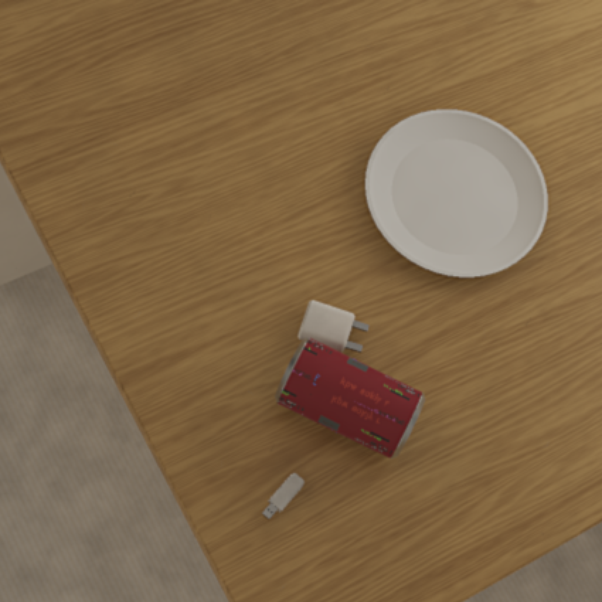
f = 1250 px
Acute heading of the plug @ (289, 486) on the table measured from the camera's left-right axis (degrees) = 50
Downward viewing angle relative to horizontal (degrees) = 67
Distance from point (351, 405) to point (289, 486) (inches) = 4
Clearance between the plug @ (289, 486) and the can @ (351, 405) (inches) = 2
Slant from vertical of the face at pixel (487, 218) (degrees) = 90
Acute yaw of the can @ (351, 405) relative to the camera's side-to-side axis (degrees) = 26
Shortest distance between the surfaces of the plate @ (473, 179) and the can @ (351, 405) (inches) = 5
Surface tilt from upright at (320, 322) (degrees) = 90
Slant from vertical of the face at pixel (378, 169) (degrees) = 65
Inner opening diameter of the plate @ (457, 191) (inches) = 7
